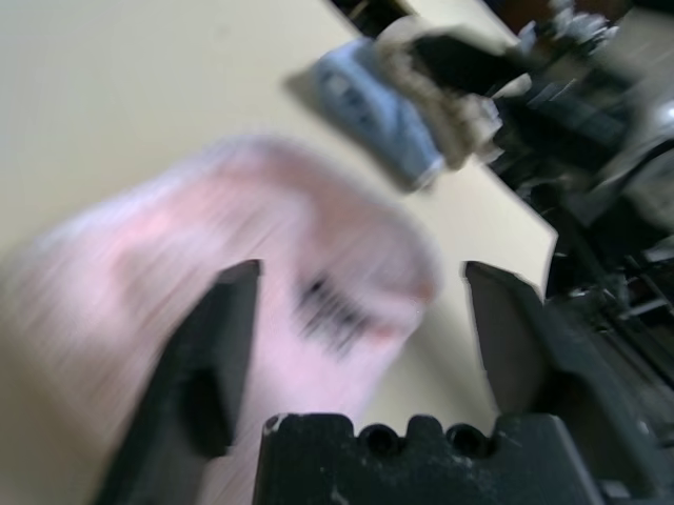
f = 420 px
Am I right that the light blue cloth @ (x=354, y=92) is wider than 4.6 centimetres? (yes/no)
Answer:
Yes
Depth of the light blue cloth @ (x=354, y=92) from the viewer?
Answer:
Roughly 39.8 centimetres
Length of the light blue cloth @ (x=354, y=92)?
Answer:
Roughly 15.5 centimetres
